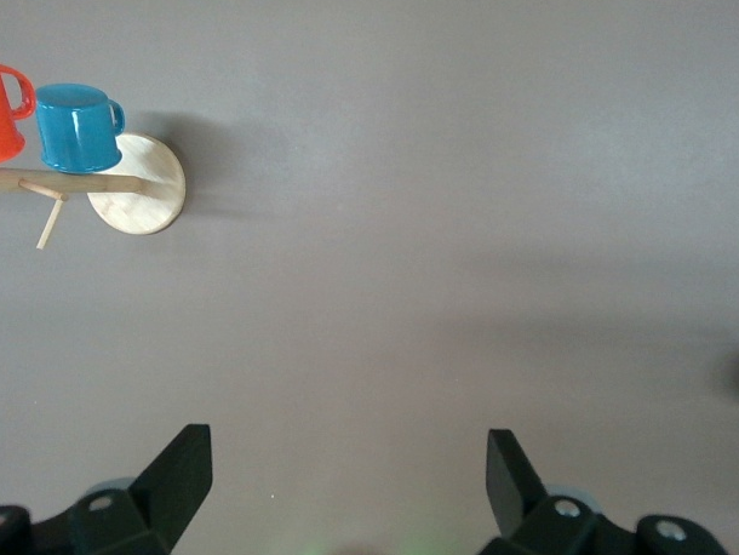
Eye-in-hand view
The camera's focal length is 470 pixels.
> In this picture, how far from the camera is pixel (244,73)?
That's 59.0 cm.
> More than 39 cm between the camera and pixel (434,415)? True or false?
True.
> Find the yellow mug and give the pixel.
There isn't a yellow mug in this view.
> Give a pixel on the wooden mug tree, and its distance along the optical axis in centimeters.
(139,200), 61.5 cm
